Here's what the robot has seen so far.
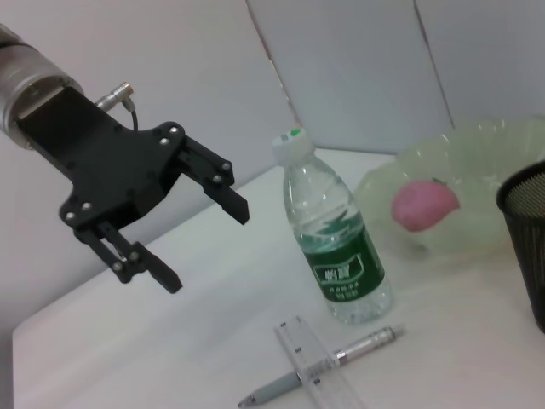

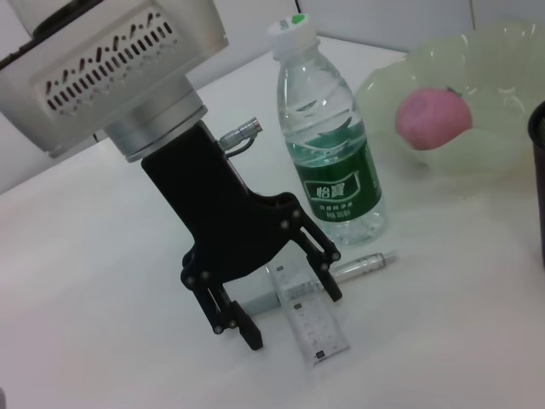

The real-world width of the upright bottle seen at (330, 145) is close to 5.8 cm.
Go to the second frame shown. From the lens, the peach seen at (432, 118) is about 44.6 cm away.
